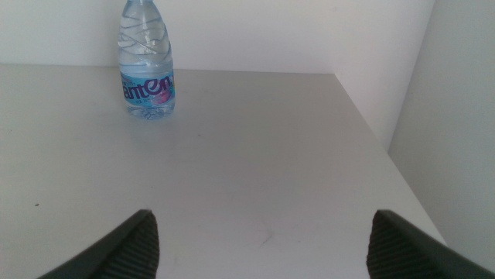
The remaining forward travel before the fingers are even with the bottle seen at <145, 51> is 34 cm.
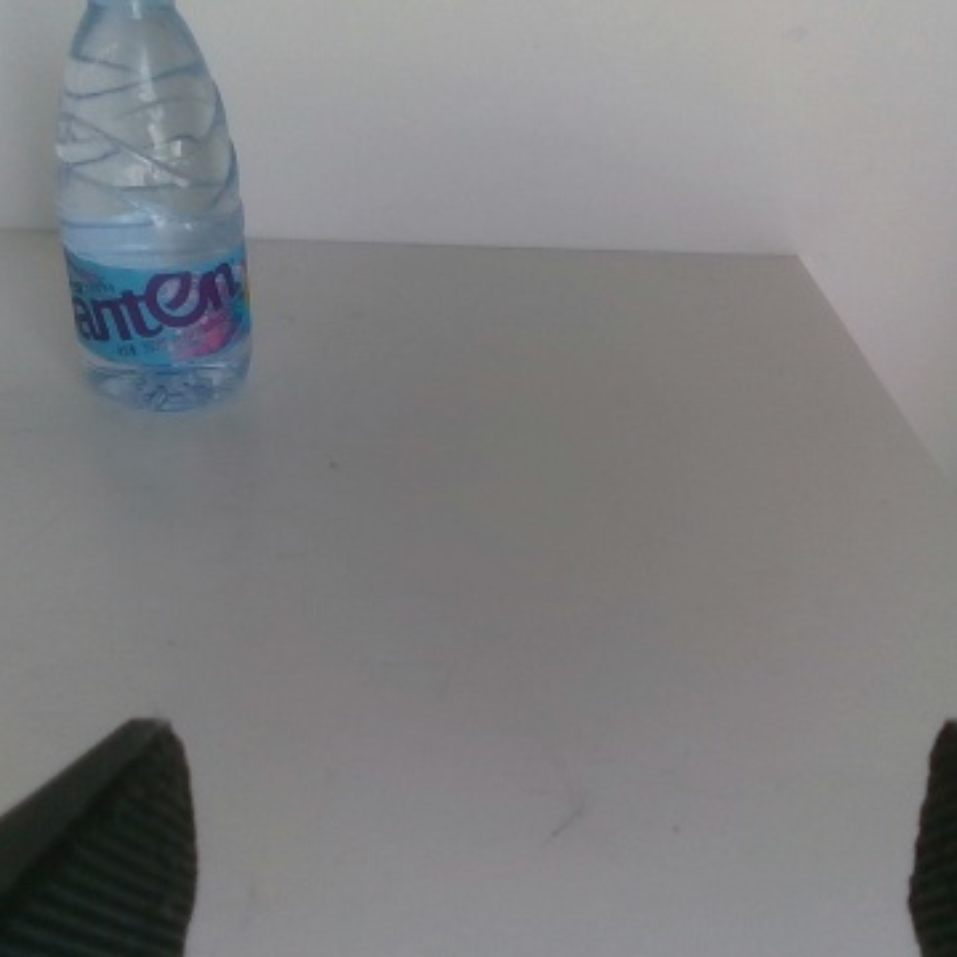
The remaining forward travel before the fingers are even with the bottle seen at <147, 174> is 34 cm.
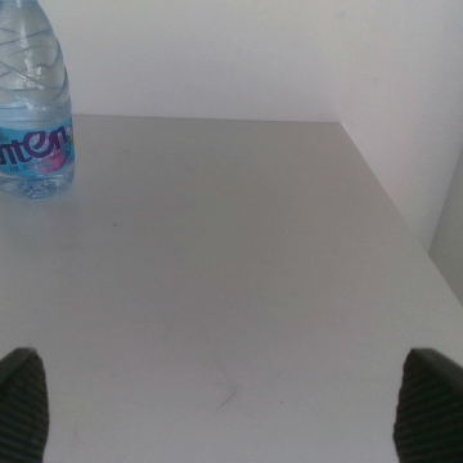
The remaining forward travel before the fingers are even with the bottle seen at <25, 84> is 34 cm.
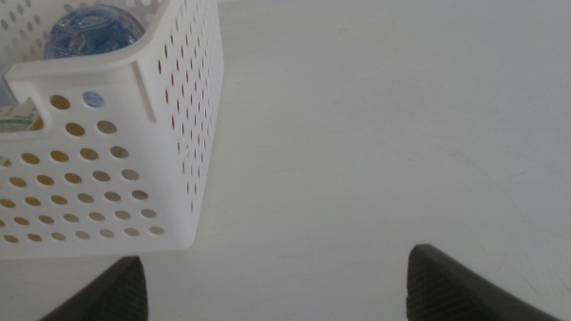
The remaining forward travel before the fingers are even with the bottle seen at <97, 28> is 23 cm.
